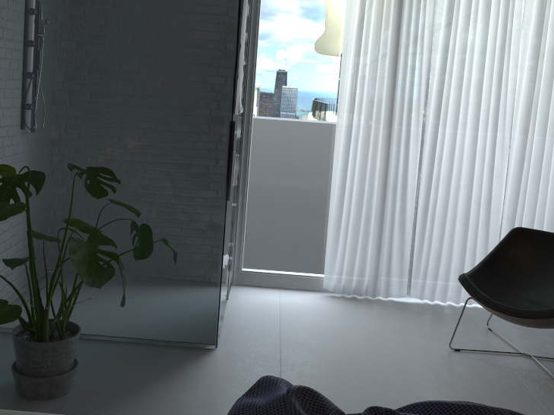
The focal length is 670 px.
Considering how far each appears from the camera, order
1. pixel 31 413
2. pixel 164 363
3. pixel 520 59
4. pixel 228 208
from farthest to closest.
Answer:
pixel 520 59 > pixel 228 208 > pixel 164 363 > pixel 31 413

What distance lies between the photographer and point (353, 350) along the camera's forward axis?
13.0ft

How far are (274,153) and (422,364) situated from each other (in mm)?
1824

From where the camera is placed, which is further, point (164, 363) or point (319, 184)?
point (319, 184)

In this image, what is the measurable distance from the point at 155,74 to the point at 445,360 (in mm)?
2281

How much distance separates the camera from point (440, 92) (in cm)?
461

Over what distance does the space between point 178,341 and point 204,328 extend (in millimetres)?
166

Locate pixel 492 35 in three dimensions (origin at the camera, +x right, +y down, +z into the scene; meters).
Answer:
(1.49, -1.19, 4.61)

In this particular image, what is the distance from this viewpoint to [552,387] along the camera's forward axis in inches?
145

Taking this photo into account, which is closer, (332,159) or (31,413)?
(31,413)

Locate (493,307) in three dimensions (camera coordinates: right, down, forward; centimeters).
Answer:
(119, 55, 378)

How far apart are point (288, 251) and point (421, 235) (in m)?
0.97

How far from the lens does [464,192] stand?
15.8 feet

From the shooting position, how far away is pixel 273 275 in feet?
16.3

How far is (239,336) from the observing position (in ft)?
13.2

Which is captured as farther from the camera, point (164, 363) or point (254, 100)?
point (254, 100)

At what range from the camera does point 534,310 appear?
367cm

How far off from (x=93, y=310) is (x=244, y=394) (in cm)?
195

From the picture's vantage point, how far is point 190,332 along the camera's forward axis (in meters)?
3.79

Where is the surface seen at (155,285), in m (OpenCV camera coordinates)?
(-0.67, 0.43, 3.74)

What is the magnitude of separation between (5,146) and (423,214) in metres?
2.82

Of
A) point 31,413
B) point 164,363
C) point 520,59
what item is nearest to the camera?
point 31,413

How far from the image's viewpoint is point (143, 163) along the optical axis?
361cm
